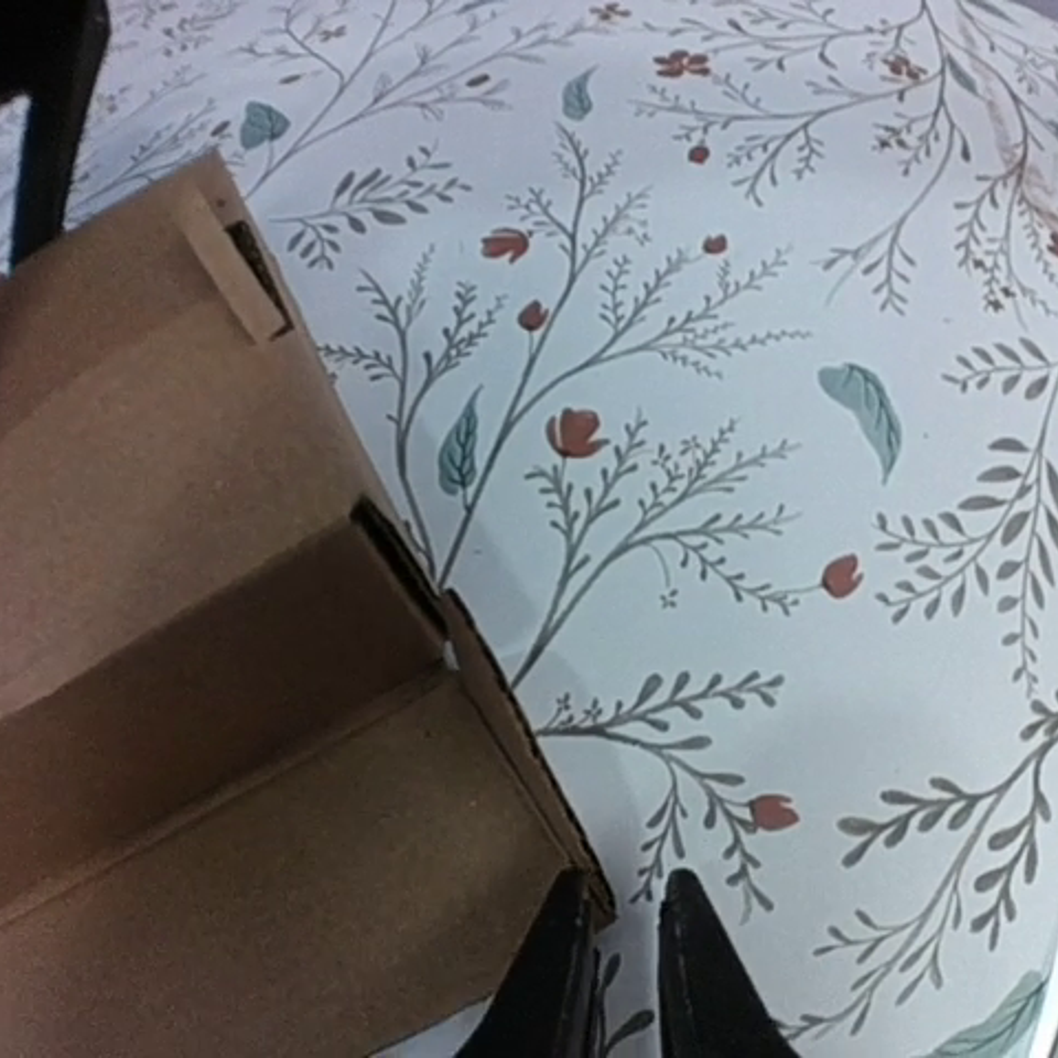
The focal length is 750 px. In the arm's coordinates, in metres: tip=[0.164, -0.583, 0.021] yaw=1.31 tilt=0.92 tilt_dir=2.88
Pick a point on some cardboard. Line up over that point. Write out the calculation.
Cardboard: pixel (232, 825)
Where the gripper would land: (627, 902)
Gap right in the picture ~ -0.066 m
Gap up in the picture ~ 0.007 m
Picture right, in the arm's axes = (cos(yaw), sin(yaw)) = (cos(1.31), sin(1.31)) = (0.258, 0.966)
Picture up, in the arm's axes = (-sin(yaw), cos(yaw)) = (-0.966, 0.258)
Move = gap right * picture right + gap up * picture up = -0.066 * (0.258, 0.966) + 0.007 * (-0.966, 0.258) = (-0.024, -0.062) m
Goal = tip + move = (0.164, -0.583) + (-0.024, -0.062) = (0.140, -0.645) m
Length of the move = sqrt((-0.024)**2 + (-0.062)**2) = 0.066 m
Lined up before moving (within 0.02 m)? 0.066 >= 0.02, so no
